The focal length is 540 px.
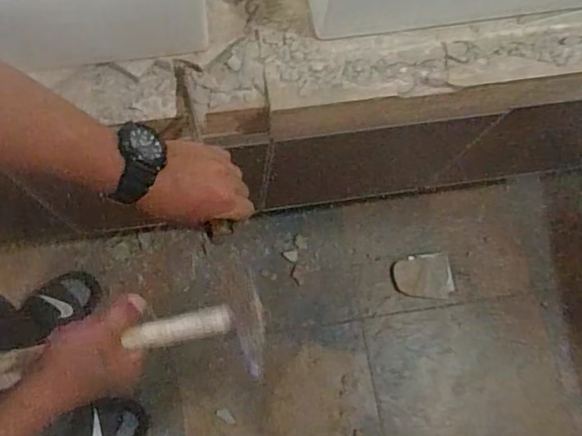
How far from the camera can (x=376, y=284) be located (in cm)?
135.5

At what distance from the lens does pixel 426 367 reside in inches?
51.71

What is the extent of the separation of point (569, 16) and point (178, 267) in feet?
3.13

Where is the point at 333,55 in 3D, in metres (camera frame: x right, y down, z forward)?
(0.048, -0.189, 0.637)

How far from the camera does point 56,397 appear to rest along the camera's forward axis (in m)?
0.44

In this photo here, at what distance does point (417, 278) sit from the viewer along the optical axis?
1366 mm

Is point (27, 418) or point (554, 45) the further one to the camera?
point (554, 45)

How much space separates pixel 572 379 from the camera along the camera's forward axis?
140.9 centimetres

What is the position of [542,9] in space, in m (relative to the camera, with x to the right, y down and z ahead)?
(0.302, -0.251, 0.675)

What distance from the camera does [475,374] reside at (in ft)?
4.36

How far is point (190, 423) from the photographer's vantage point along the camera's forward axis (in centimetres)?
120.6

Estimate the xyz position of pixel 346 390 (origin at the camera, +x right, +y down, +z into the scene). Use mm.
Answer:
(130, 407, 1290)

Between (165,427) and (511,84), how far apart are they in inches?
38.71

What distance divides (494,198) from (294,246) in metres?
0.54

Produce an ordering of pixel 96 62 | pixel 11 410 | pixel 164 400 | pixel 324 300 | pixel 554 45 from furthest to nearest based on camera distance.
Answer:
pixel 324 300 → pixel 164 400 → pixel 554 45 → pixel 96 62 → pixel 11 410

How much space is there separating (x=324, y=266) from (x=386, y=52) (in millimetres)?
775

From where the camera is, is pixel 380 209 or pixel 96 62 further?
pixel 380 209

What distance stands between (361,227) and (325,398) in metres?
0.42

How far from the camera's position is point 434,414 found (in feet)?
4.18

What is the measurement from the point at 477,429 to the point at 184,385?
68.0 centimetres

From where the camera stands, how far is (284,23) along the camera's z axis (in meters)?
0.64

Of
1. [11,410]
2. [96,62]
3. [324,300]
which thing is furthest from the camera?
[324,300]

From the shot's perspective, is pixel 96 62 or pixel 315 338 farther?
pixel 315 338
